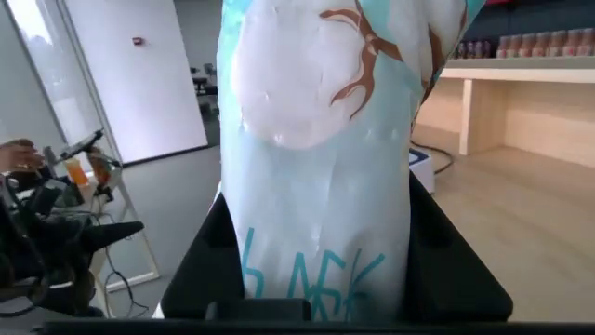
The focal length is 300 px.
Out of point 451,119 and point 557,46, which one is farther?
point 557,46

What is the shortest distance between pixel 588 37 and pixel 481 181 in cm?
177.5

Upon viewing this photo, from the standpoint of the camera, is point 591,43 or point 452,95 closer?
point 452,95

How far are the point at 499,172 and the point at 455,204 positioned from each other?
0.122 meters

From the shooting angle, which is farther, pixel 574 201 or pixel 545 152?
pixel 545 152

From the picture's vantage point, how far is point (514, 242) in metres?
0.318

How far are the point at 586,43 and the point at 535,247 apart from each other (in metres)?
1.904

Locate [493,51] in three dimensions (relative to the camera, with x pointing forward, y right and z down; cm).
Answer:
(204.4, 134.7, -78.7)

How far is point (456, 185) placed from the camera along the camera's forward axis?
443mm

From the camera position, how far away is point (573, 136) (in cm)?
46.9

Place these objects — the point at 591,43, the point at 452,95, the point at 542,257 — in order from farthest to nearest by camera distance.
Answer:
the point at 591,43, the point at 452,95, the point at 542,257

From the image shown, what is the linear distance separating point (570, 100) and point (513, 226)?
275 mm

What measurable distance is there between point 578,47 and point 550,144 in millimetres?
1624

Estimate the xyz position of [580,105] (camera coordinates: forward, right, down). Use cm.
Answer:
(45.3, 43.0, -9.3)

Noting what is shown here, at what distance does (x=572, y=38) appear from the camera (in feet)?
5.246

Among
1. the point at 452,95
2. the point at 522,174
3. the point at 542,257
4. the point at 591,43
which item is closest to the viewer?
the point at 542,257

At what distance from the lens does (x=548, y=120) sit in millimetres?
500

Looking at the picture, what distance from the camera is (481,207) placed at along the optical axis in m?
0.384

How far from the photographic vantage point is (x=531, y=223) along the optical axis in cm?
34.0

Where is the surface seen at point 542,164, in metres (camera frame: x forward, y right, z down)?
(0.463, 0.381, -0.005)

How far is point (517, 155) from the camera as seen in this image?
507 millimetres

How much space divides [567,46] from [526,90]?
5.326ft

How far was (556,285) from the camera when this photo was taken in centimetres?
26.2
